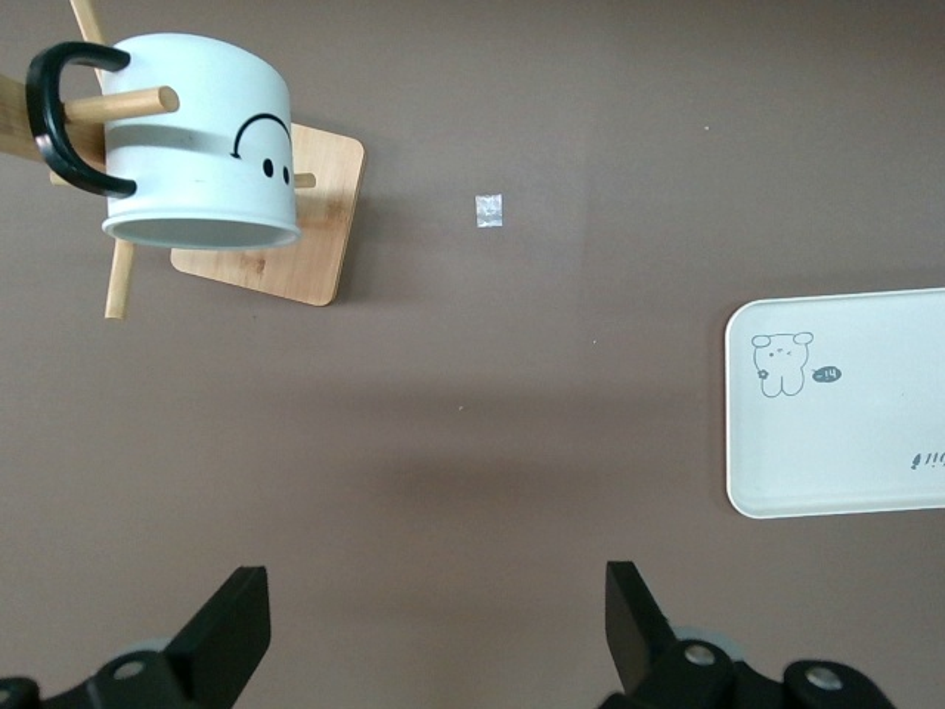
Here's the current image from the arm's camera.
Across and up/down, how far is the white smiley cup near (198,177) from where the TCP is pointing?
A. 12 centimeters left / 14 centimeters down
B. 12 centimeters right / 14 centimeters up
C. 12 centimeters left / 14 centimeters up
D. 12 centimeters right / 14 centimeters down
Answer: C.
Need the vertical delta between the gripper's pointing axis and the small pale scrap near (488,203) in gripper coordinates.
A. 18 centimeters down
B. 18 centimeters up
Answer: B.
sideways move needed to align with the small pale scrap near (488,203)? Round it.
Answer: 2 centimeters right
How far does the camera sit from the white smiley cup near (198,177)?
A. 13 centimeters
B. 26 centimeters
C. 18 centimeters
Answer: B.
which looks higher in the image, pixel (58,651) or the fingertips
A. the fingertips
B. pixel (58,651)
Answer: A.
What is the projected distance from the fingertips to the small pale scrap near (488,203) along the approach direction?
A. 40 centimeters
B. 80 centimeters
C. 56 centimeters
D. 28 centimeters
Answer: A.
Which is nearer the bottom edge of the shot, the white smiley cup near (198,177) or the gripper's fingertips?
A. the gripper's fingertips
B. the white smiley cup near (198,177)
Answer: A.
